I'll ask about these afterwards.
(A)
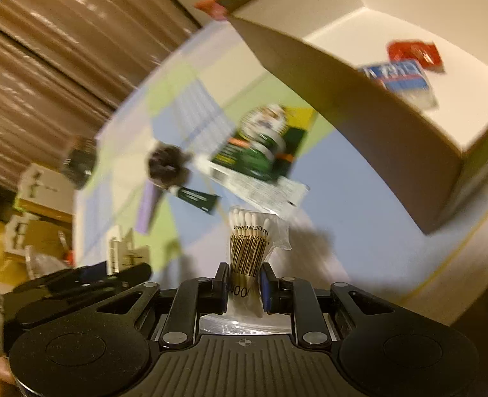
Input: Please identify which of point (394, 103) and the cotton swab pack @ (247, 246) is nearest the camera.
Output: point (394, 103)
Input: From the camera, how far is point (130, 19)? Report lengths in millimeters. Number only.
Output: 1044
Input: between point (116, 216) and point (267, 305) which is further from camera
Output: point (116, 216)
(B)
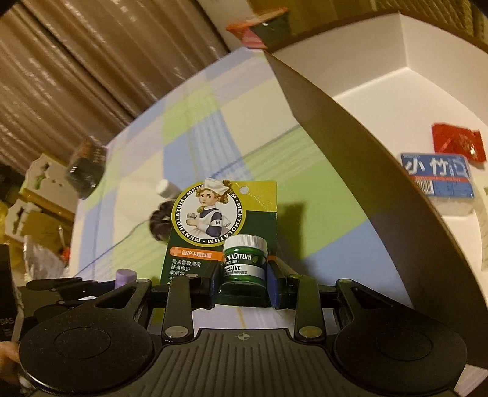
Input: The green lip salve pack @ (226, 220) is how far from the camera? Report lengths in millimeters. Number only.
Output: 179
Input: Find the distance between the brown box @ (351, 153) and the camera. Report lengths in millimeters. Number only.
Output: 153
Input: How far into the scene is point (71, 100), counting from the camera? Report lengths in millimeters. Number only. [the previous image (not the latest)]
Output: 1200
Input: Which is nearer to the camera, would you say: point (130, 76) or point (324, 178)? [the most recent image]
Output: point (324, 178)
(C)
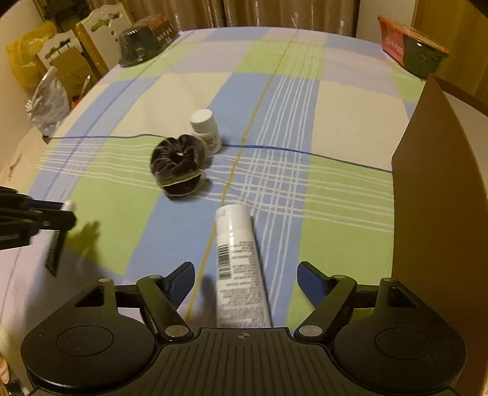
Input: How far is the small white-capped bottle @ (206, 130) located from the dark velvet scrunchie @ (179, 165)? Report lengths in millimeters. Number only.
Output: 51
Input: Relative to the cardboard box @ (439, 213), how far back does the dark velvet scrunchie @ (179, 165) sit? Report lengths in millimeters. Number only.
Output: 96
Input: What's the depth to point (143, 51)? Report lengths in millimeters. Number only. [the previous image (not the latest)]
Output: 1099
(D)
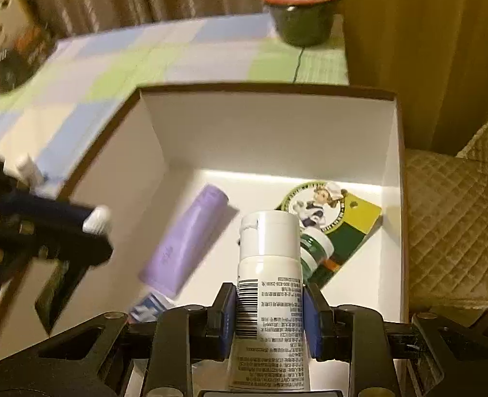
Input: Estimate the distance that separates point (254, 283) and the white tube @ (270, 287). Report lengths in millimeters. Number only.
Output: 6
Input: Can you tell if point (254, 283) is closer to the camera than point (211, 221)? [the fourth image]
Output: Yep.
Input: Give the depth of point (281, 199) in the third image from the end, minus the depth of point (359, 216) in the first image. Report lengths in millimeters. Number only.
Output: 70
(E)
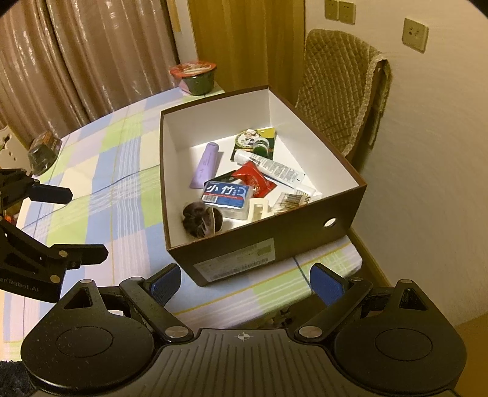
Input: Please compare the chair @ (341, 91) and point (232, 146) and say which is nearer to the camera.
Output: point (232, 146)
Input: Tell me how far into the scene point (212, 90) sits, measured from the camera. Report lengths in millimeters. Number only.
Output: 712
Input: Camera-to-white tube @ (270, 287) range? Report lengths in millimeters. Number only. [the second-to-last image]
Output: 136
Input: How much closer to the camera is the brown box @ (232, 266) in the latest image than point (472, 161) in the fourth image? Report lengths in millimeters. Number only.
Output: 469
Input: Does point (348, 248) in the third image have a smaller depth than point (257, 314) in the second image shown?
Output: Yep.
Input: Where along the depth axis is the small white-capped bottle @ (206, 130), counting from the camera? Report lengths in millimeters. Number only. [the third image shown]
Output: 221
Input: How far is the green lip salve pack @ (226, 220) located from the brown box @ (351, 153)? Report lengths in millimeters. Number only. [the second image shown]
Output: 110
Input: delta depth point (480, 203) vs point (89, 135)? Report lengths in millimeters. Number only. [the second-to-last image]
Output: 181
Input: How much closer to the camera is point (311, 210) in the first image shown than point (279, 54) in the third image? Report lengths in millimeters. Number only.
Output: 143
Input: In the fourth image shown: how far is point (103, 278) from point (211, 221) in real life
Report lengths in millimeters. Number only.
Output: 115
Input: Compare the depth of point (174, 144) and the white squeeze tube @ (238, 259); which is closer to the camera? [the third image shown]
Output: white squeeze tube @ (238, 259)
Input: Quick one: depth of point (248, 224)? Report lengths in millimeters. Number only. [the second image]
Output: 177
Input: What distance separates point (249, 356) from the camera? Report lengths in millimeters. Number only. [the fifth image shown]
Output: 49
